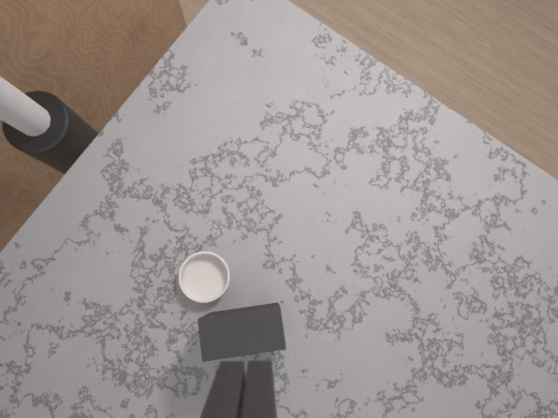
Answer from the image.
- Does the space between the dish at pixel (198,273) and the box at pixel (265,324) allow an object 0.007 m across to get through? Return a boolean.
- true
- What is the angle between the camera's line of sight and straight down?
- 10 degrees
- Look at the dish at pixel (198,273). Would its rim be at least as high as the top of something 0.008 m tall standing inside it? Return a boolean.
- true
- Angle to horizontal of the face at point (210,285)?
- 0 degrees
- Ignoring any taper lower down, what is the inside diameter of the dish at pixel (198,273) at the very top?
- 0.062 m
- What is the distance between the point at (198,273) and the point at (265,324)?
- 0.142 m
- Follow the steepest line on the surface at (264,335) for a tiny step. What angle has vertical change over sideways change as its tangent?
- 0 degrees
